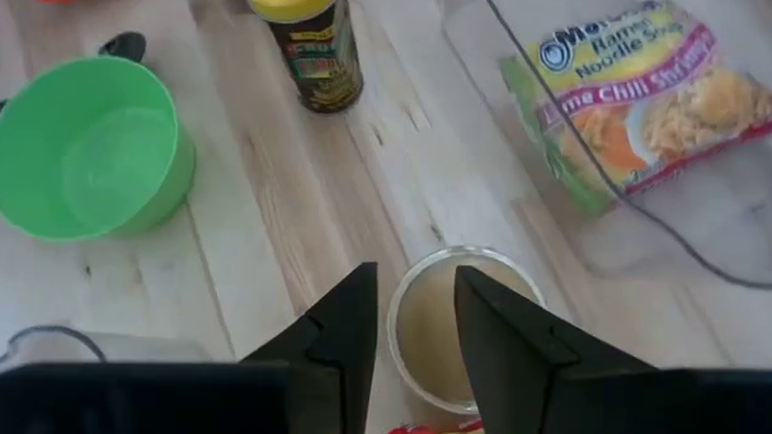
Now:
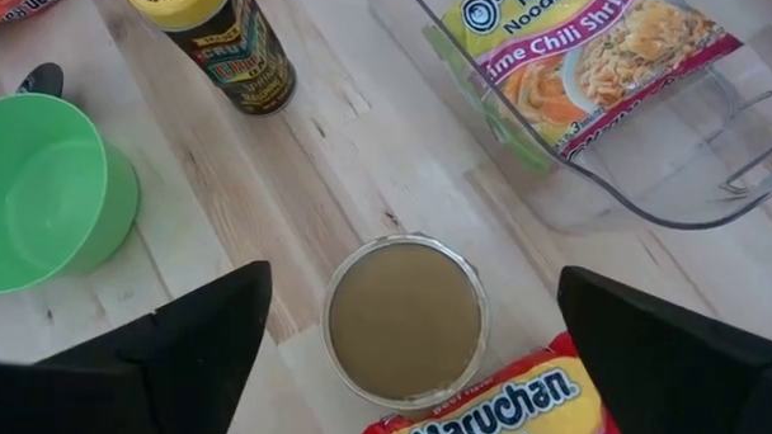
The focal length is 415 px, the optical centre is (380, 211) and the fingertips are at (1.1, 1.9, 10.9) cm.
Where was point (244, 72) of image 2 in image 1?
[325, 71]
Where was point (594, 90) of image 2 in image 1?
[657, 144]
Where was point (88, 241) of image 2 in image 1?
[146, 206]
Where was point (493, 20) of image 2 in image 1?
[565, 63]
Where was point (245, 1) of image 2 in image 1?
[342, 7]
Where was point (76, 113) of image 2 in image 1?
[155, 83]
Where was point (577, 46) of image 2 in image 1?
[644, 100]
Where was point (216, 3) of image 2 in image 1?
[323, 4]
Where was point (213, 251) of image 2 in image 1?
[258, 237]
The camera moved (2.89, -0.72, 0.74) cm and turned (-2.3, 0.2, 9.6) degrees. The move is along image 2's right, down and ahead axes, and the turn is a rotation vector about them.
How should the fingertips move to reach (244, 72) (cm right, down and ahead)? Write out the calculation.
Same point in image 1: (325, 71)
Lens distortion: small
Corrected for the turn = (325, 71) rotated by (2.3, -0.2, -9.6) degrees = (298, 64)
Shift in x = 298 - 244 = 54 px
Pixels from centre = 298 - 380 = -82 px
Depth = (focal length * move right - pixels from centre * move ahead) / shift = (415 * 2.89 - (-82) * 0.74) / 54 = (1199.35 - (-60.68)) / 54 = 1260.03 / 54 = 23.3 cm
Right of the camera = (x - centre x) * depth / focal length = (244 - 380) * 23.3 / 415 = -7.6 cm
Down from the camera = (y - centre y) * depth / focal length = (72 - 211) * 23.3 / 415 = -7.8 cm
Offset = (right, down, depth) - fingertips = (-7.6, -7.8, 23.3) - (1.1, 1.9, 10.9) = (-8.7, -9.7, 12.4) cm
If I closed now, would that point be between the fingertips? no
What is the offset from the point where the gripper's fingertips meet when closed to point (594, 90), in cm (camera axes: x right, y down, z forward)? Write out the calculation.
Same point in image 1: (657, 144)
Lens distortion: small
Corrected for the turn = (657, 144) rotated by (2.3, -0.2, -9.6) degrees = (641, 81)
Shift in x = 641 - 594 = 47 px
Pixels from centre = 641 - 380 = 261 px
Depth = (focal length * move right - pixels from centre * move ahead) / shift = (415 * 2.89 - 261 * 0.74) / 47 = (1199.35 - 193.14) / 47 = 1006.21 / 47 = 21.4 cm
Right of the camera = (x - centre x) * depth / focal length = (594 - 380) * 21.4 / 415 = 11.0 cm
Down from the camera = (y - centre y) * depth / focal length = (90 - 211) * 21.4 / 415 = -6.2 cm
Offset = (right, down, depth) - fingertips = (11.0, -6.2, 21.4) - (1.1, 1.9, 10.9) = (9.9, -8.1, 10.5) cm
If I closed now, would that point be between the fingertips? no
